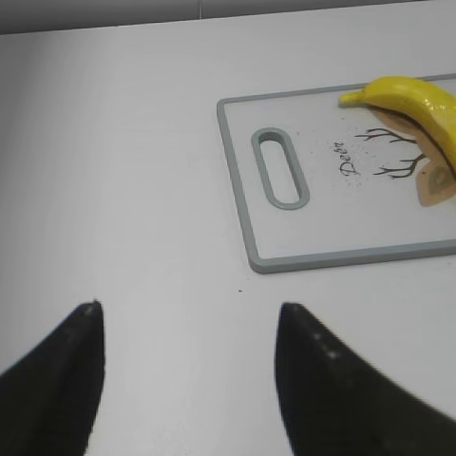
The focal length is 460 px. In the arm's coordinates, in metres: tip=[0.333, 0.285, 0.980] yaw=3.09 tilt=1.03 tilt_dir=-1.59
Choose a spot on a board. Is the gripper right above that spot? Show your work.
Board: at (321, 257)
Where the gripper would land: below the image
Offset right in the image ≈ 0.103 m
Offset up in the image ≈ 0.163 m
Image right, in the arm's axes = (cos(yaw), sin(yaw)) = (cos(3.09), sin(3.09)) = (-0.999, 0.052)
Image up, in the arm's axes = (-sin(yaw), cos(yaw)) = (-0.052, -0.999)
Move = offset right × image right + offset up × image up = 0.103 × (-0.999, 0.052) + 0.163 × (-0.052, -0.999) = (-0.111, -0.157) m
Target = tip + move = (0.333, 0.285) + (-0.111, -0.157) = (0.222, 0.128) m
Length of the move = √((-0.111)² + (-0.157)²) = 0.192 m
Lined up (within 0.02 m)? 0.192 ≥ 0.02, so no
